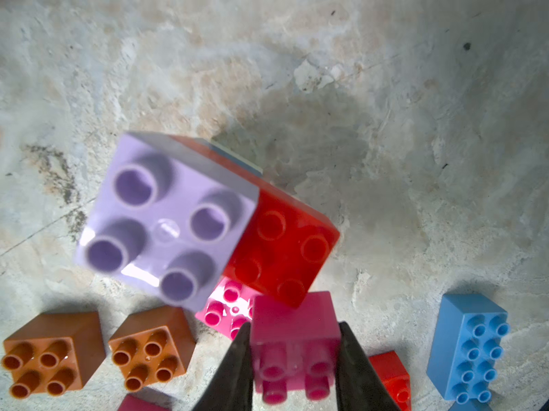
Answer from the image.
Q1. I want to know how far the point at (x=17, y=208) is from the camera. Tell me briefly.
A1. Looking through the camera, the point at (x=17, y=208) is about 12.8 cm away.

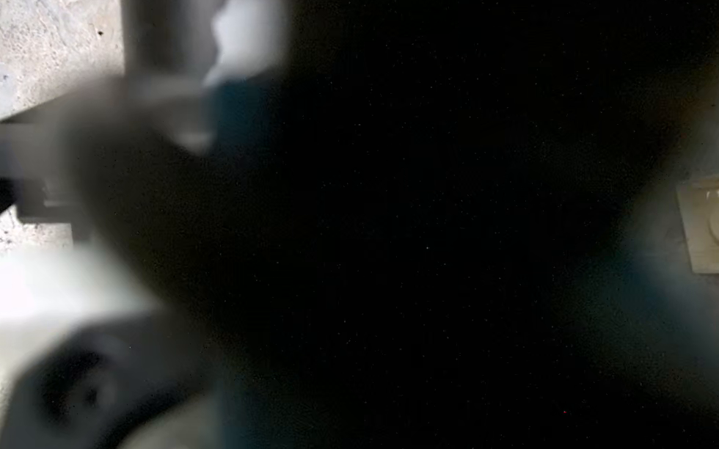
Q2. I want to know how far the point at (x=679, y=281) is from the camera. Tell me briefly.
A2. Looking through the camera, the point at (x=679, y=281) is about 20.0 cm away.

